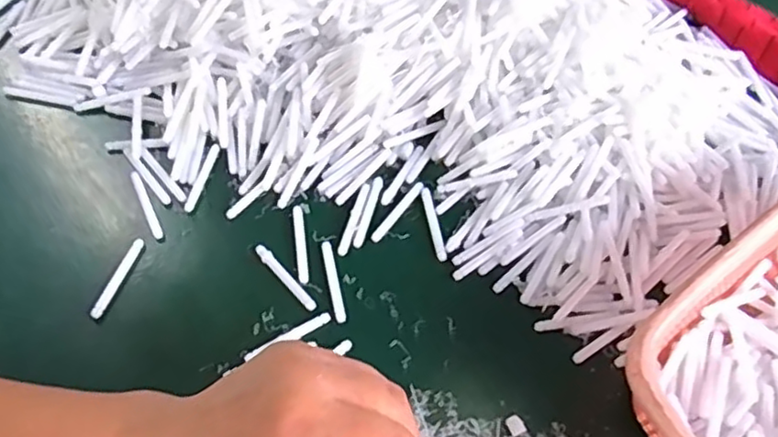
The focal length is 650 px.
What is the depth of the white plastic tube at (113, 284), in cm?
43.1
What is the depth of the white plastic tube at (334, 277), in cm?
44.0
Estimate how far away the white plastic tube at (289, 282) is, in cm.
43.8
